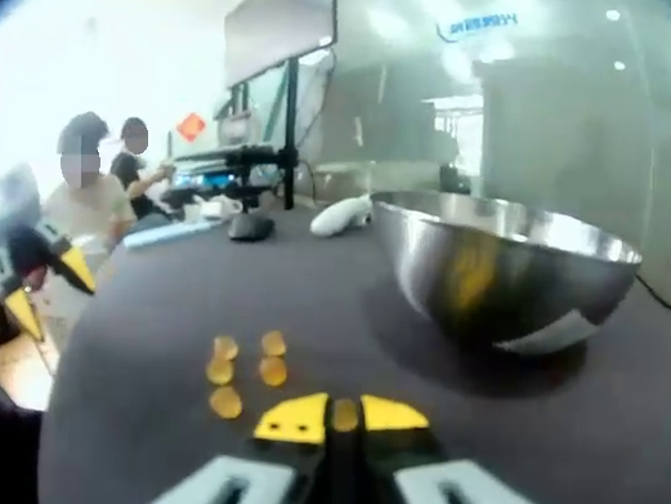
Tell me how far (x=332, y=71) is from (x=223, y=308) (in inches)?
41.90

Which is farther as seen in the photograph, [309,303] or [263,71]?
[263,71]

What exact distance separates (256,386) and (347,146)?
96.6 centimetres

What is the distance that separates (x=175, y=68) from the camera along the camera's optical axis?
2.565 metres

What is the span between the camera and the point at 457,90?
550 mm

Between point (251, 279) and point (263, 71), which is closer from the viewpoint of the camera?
point (251, 279)

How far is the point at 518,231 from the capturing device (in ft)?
0.699

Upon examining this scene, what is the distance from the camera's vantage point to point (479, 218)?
23.5cm

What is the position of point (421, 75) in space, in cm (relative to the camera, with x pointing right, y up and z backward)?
(23.7, 50.7, -62.2)

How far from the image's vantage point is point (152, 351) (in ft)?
0.477

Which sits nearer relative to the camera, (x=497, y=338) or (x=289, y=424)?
(x=289, y=424)

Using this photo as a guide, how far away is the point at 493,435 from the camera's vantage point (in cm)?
9.3

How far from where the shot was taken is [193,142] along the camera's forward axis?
3.259 m

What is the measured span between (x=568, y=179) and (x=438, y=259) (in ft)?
1.715

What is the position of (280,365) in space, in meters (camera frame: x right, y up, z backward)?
(-0.031, -0.062, -0.139)

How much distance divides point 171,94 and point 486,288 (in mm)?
4181

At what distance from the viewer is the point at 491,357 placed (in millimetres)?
150

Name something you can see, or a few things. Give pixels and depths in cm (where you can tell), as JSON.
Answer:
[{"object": "dark counter", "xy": [643, 411]}, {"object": "stainless steel bowl", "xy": [506, 270], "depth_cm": 8.8}]
